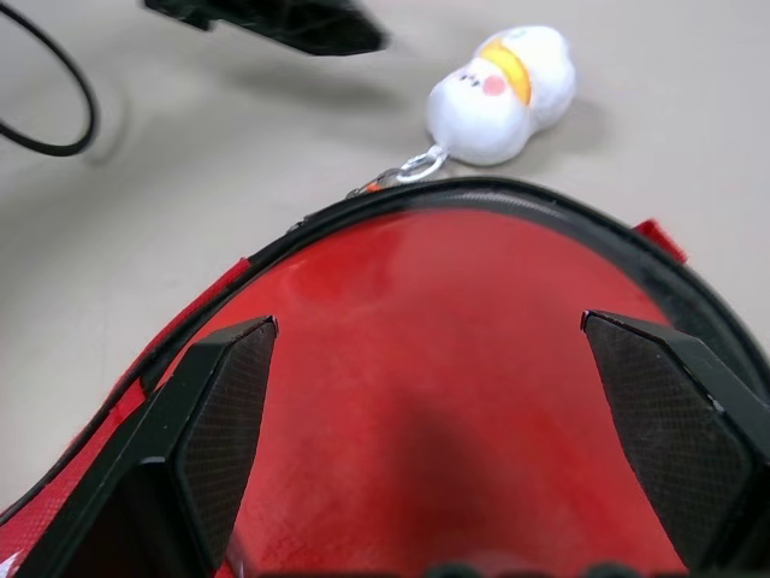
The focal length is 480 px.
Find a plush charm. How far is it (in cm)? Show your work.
Position in the image: (514, 89)
Edges: (442, 151), (565, 42)
Size in the image = sqrt((565 - 442)**2 + (151 - 42)**2) = 164 px
Physical size ~ 7.4 cm
Distance from the camera = focal length * physical size / size in the image = 480 * 7.4 / 164 = 21.7 cm
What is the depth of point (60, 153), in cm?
23.8
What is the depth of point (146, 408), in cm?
6.6
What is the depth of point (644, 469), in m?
0.08
